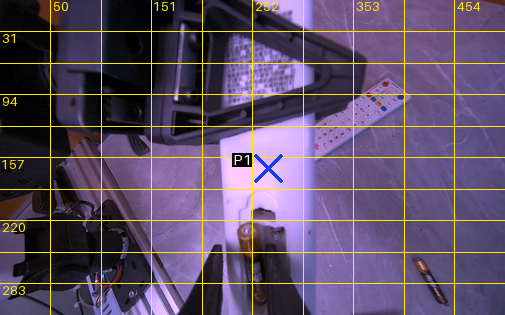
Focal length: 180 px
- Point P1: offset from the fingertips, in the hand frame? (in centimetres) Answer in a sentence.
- Travel 1.1 cm right, 4.4 cm up and 0.9 cm forward.
